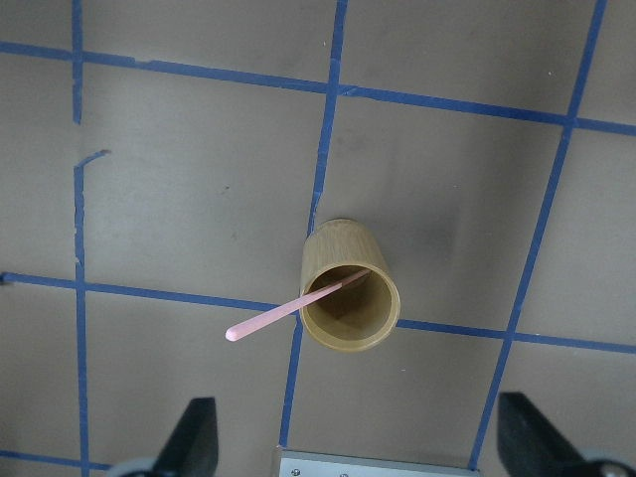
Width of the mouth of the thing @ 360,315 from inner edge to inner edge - 7.5 centimeters
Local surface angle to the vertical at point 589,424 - 90 degrees
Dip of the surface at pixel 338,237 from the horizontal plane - 90 degrees
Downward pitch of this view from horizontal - 73 degrees
